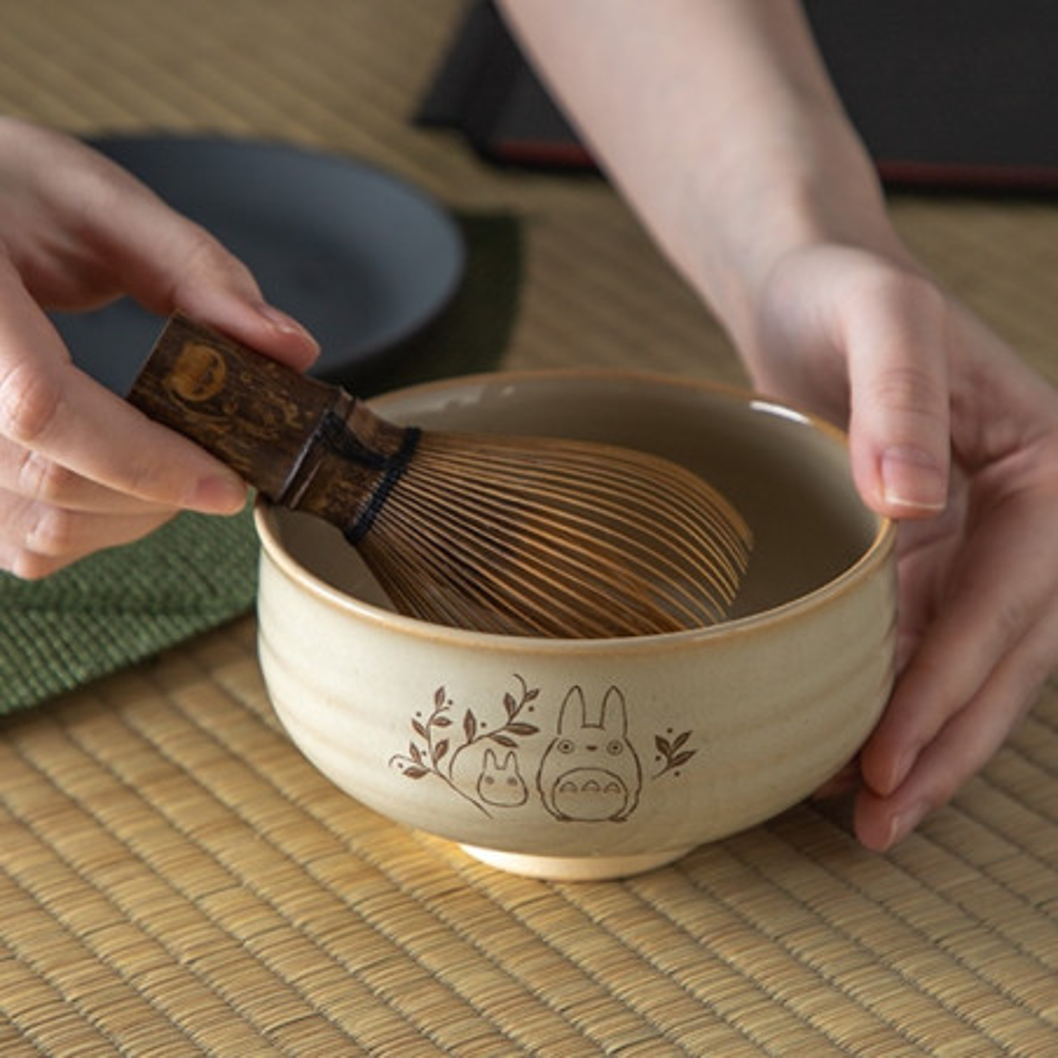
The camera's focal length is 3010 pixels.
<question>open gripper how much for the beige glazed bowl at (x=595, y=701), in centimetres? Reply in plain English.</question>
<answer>Roughly 11.6 centimeters.</answer>
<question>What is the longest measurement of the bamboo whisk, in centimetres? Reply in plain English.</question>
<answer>12.4 centimeters, roughly.</answer>
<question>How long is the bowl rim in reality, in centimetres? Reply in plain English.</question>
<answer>11.8 centimeters or so.</answer>
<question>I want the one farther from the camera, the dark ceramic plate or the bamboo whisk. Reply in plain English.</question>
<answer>Farther: the dark ceramic plate</answer>
